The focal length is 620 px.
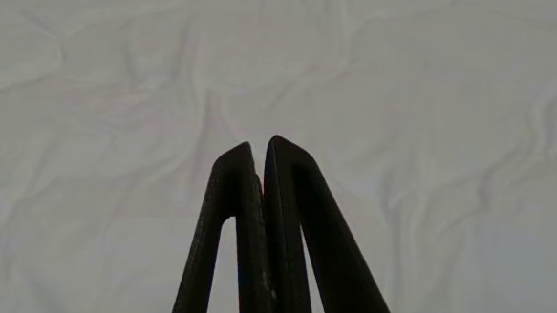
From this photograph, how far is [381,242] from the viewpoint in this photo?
1.494ft

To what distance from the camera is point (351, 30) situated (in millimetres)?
690

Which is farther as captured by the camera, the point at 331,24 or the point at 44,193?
the point at 331,24

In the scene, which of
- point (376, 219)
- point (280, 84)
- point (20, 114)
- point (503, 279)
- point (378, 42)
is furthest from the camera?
point (378, 42)

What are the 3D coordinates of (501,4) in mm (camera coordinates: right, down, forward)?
(251, -174, 749)

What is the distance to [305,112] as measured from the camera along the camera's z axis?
1.869 ft

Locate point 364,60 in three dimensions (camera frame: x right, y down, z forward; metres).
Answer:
(0.084, -0.096, 0.642)

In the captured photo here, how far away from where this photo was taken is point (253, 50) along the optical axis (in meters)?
0.649

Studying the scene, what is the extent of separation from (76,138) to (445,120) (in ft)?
1.066

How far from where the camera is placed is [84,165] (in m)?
0.494

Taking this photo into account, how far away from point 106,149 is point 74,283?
5.54 inches

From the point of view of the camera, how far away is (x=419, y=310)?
421mm

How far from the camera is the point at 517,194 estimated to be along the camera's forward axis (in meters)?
0.502

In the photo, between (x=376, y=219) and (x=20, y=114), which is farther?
(x=20, y=114)

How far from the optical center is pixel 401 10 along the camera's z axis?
0.729 meters

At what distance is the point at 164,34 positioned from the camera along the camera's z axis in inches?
26.20

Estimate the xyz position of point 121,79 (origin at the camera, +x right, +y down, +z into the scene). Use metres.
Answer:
(-0.153, -0.075, 0.593)

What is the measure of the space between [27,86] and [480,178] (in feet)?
1.367

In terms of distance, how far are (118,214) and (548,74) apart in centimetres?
43.9

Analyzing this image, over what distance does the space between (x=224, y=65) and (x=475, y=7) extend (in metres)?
0.312

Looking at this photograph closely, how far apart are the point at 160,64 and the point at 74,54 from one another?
0.307ft

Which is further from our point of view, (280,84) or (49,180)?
(280,84)

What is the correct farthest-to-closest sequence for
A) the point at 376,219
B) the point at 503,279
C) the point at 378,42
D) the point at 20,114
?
the point at 378,42 → the point at 20,114 → the point at 376,219 → the point at 503,279
